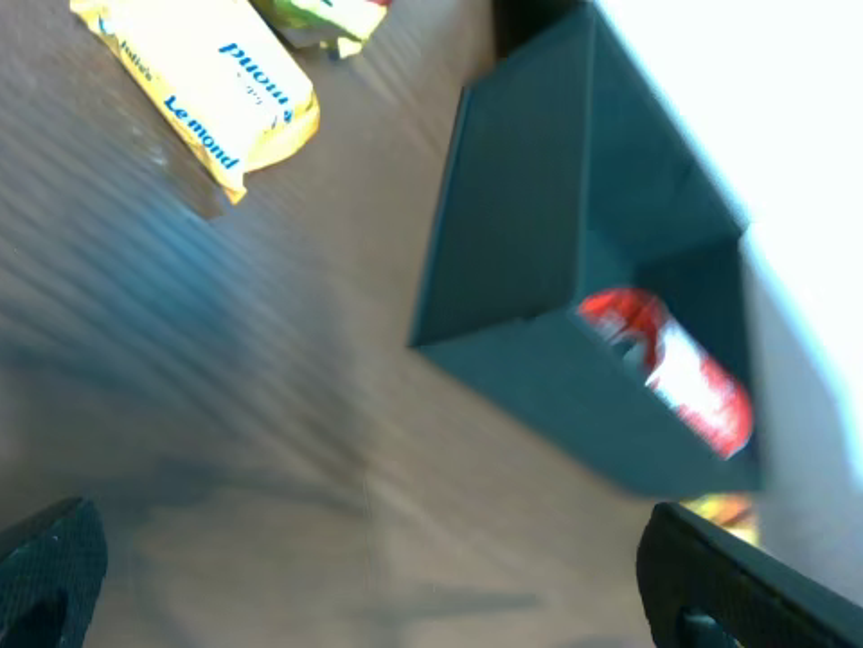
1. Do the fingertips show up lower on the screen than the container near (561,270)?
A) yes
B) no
A)
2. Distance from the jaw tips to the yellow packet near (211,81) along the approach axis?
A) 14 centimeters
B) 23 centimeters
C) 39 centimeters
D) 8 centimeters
A)
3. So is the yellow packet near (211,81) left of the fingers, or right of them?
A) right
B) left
B)
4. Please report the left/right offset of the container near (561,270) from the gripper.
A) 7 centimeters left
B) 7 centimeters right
B)
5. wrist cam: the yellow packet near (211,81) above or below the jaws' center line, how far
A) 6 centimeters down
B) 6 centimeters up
B)
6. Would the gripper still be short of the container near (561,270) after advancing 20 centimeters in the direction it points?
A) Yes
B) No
B)
